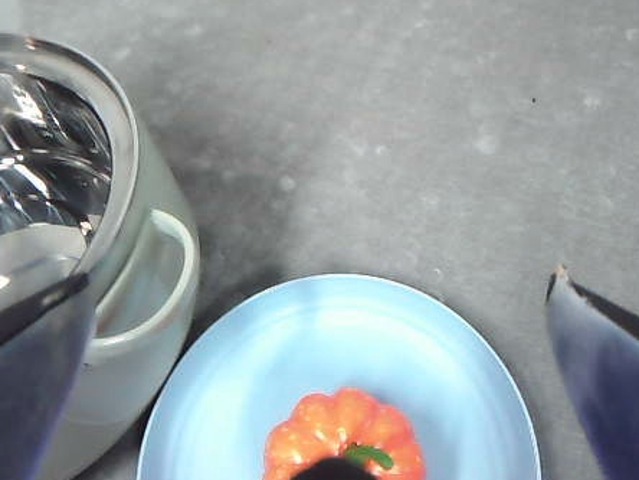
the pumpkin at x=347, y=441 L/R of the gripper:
right
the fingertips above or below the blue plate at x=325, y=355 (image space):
above
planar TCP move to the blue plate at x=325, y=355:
0.1 inches to the right / 6.7 inches down
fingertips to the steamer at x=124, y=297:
7.3 inches
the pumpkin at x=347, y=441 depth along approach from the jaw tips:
4.5 inches
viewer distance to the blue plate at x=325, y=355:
15.0 inches
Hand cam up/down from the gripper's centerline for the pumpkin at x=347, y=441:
down
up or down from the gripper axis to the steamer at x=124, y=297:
down
